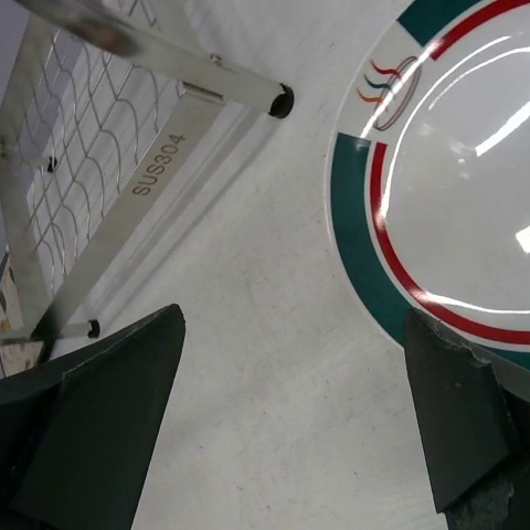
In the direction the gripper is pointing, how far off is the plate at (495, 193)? Still 7.8 cm.
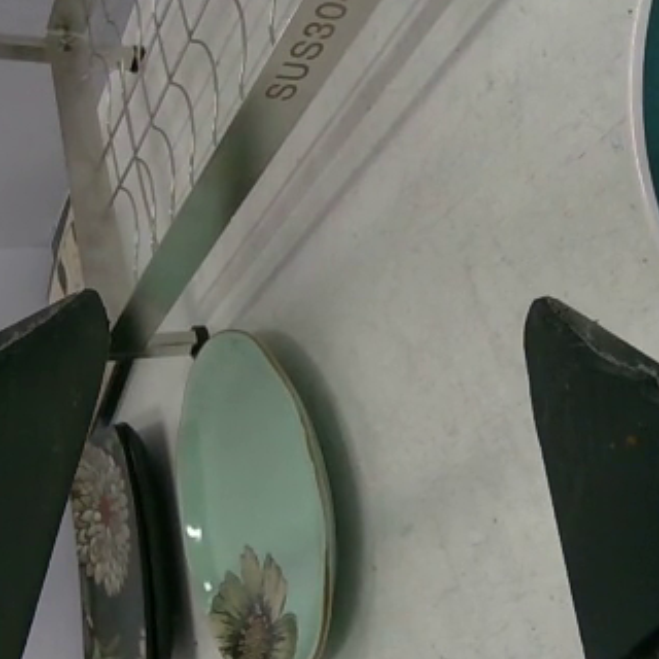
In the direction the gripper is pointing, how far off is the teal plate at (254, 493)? Still 9.7 cm.
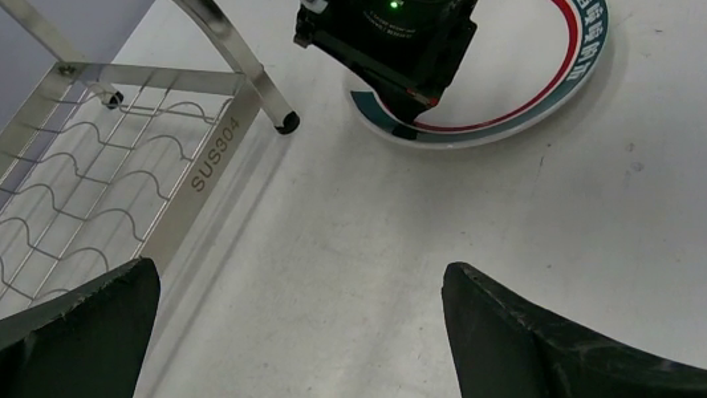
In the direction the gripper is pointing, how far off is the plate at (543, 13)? Still 29.9 cm.
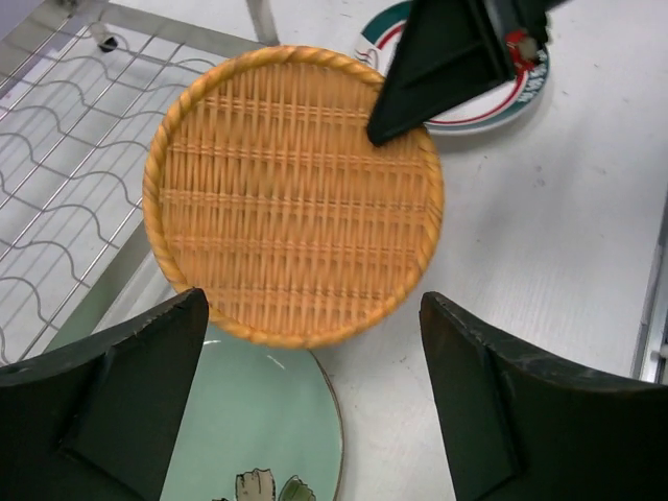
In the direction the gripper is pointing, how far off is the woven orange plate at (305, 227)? Still 9.1 cm.
